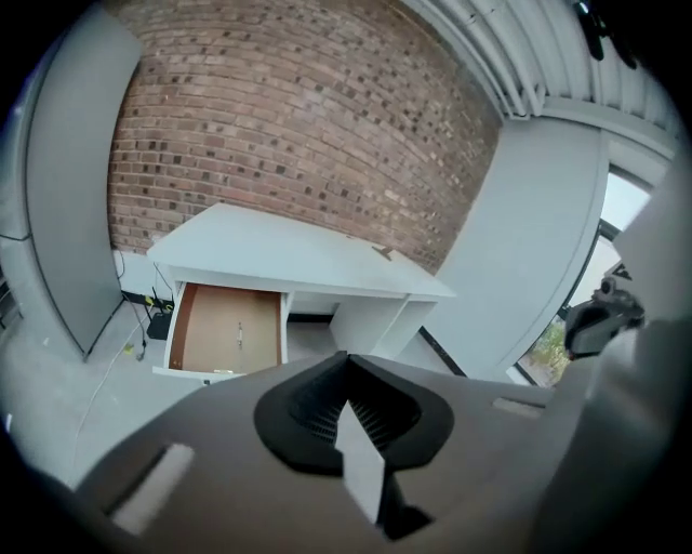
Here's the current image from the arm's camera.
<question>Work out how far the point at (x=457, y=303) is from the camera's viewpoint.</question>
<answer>Somewhere near 144.0 centimeters.</answer>
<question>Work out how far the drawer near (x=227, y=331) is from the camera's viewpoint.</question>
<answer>Somewhere near 41.8 centimeters.</answer>
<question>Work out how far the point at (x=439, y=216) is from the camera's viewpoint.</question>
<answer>Somewhere near 127.6 centimeters.</answer>
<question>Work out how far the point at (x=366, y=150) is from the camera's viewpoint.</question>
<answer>Somewhere near 80.4 centimeters.</answer>
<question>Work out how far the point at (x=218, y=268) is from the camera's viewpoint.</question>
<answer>Somewhere near 28.3 centimeters.</answer>
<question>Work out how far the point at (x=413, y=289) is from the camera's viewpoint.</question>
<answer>Somewhere near 63.1 centimeters.</answer>
